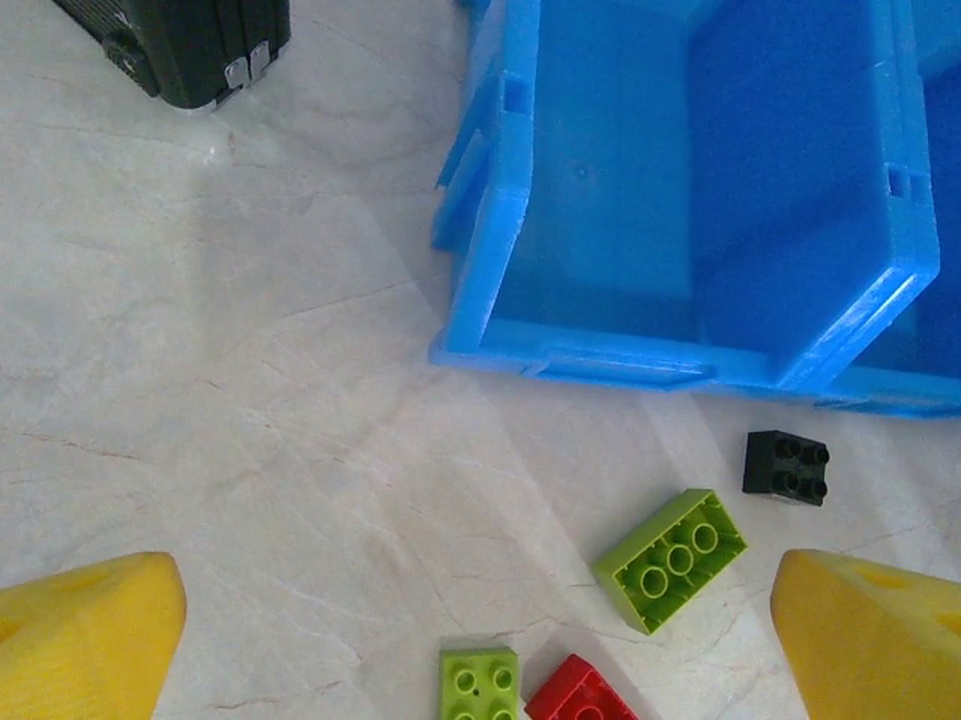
(1) How far forward of the tool tip is the black lego at (787, 465), along the tool axis (inches)? Format: JSON
Solution: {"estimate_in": 6.5}
(2) How much more forward travel do the fingers need to be level with the green lego at (674, 558) (inches)? Format: JSON
Solution: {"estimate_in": 5.1}
(3) In order to align with the green lego at (674, 558), should the arm translate left or right? Format: JSON
Solution: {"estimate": "right"}
(4) Is the black lego at (787, 465) located on the left relative to the gripper in this image? Format: JSON
Solution: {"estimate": false}
